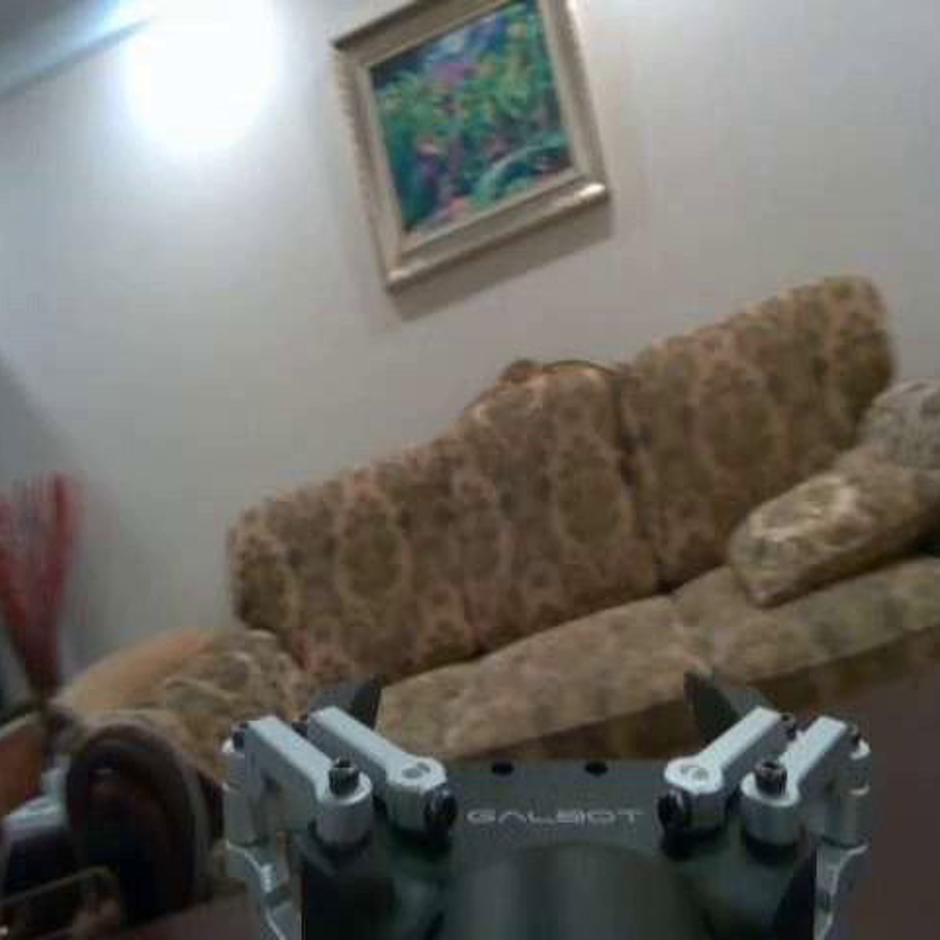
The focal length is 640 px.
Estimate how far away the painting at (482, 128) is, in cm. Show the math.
Real span ≈ 79.6 cm
Edge pixels: (359, 154), (591, 106)
Span in the image = √((591 - 359)² + (154 - 106)²) = 237 px
Depth = focal length × real span / span in the image = 640 × 79.6 / 237 = 215.0 cm
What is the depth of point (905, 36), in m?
2.01
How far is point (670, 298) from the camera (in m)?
2.14
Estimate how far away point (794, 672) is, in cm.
118.1
